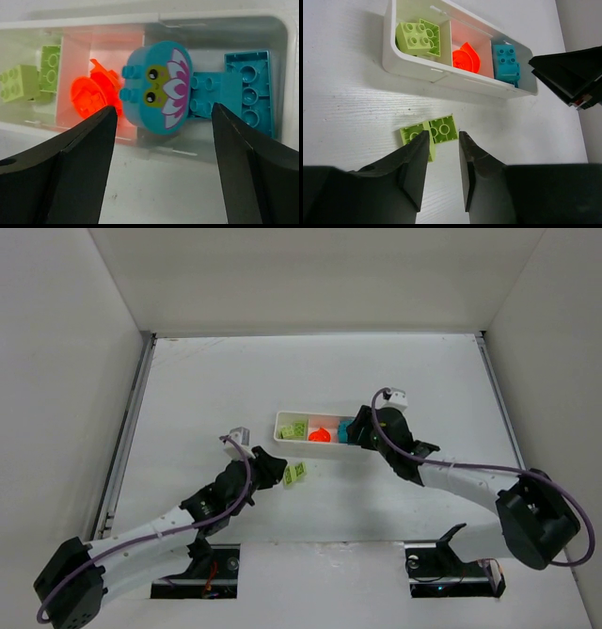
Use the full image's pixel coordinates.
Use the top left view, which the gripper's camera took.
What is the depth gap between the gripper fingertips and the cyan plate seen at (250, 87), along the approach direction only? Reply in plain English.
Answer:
The fingertips would come level with the cyan plate seen at (250, 87) after a forward move of 3.3 cm.
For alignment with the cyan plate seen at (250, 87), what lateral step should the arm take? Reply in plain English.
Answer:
Laterally, the cyan plate seen at (250, 87) lies away from the gripper tips by 6.0 cm to the right.
